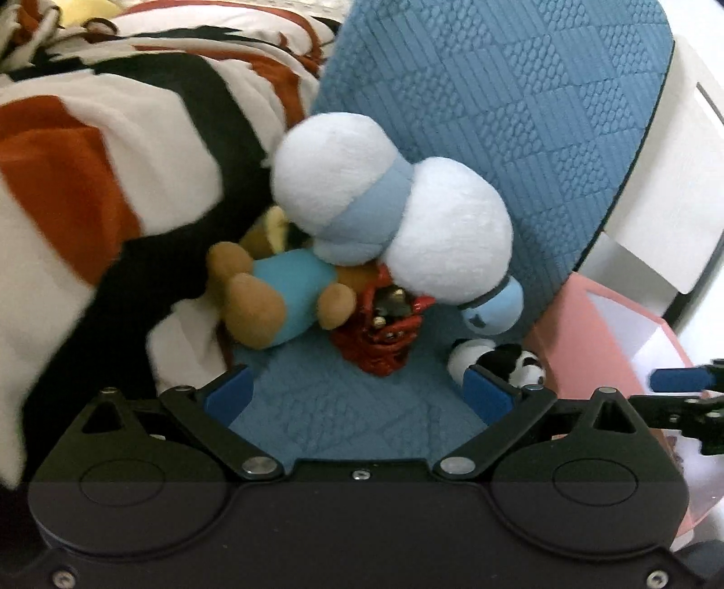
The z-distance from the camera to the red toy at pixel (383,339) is 0.285 metres.
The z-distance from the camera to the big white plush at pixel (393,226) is 0.270 metres.
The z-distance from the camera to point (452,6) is 0.254 metres.
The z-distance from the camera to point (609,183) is 0.311 metres.
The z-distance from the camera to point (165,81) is 0.223 metres.
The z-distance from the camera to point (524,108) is 0.297 metres.
